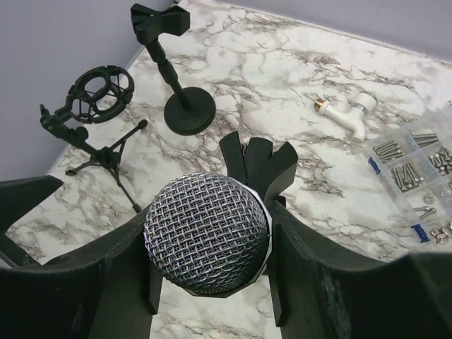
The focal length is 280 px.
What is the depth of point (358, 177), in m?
0.473
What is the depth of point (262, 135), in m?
0.534
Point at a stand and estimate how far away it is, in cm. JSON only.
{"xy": [191, 109], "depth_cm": 56.2}
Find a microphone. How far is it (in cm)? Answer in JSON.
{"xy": [207, 225], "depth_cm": 9.3}
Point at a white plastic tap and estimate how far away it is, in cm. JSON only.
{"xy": [364, 102], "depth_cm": 48.3}
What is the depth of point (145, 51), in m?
0.667
